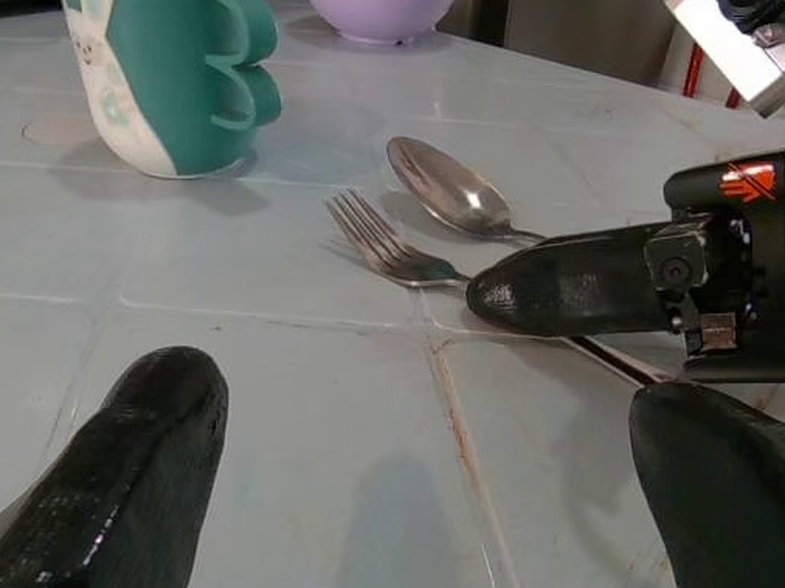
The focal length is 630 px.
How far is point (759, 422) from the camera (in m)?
0.078
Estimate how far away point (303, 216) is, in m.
0.265
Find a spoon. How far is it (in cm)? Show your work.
Location: (458, 196)
Endpoints: (386, 149), (520, 238)
Apparent size = √((520 − 386)² + (238 − 149)²) = 161 px
Actual size ≈ 7.1 cm
Distance from the camera = focal length × actual size ÷ apparent size = 630 × 7.1 ÷ 161 = 27.8 cm
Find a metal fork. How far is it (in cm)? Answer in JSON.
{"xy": [385, 250], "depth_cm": 24.1}
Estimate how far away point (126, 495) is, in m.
0.064
